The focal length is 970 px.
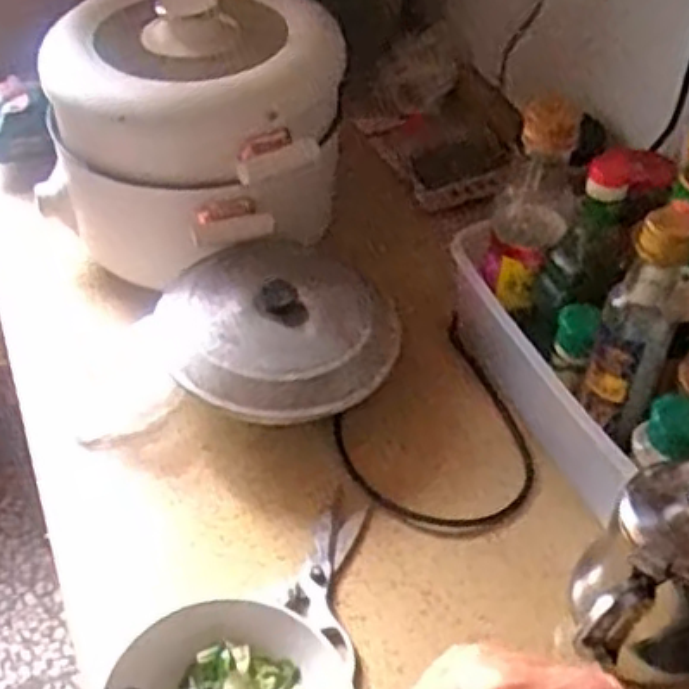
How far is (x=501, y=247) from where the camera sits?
797 mm

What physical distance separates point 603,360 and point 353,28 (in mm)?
670

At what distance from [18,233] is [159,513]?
411 millimetres

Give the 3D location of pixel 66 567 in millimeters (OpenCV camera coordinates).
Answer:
(-213, 171, 729)

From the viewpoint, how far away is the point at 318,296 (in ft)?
2.552

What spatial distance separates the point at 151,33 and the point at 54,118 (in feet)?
0.359

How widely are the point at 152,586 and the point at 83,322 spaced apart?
280 mm

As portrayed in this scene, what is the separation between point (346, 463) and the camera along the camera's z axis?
76.9 centimetres

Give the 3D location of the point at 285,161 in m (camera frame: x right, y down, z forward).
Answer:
(-0.049, -0.151, 0.795)

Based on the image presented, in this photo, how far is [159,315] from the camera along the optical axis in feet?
2.683

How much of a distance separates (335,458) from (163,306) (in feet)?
0.654

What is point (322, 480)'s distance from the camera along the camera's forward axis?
0.763m

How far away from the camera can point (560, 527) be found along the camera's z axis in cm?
74.7

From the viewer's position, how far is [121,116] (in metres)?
0.756

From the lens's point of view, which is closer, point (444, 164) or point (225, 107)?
point (225, 107)

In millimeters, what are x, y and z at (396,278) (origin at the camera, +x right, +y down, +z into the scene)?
(54, -69, 1025)

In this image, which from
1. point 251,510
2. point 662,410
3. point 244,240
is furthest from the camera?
point 244,240

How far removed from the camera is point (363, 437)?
0.783 meters

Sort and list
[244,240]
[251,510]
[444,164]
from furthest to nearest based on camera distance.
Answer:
[444,164]
[244,240]
[251,510]

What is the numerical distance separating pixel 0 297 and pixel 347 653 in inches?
20.88

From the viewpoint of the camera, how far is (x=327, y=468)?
2.521ft

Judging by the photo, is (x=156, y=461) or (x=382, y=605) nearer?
(x=382, y=605)

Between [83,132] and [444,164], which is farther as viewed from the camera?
[444,164]
